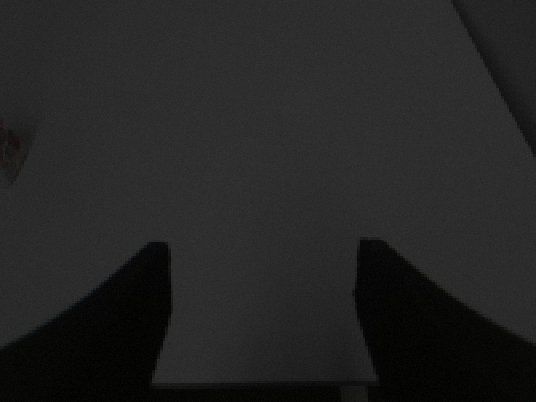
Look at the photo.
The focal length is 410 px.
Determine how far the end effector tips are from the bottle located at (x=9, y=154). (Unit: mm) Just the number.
404
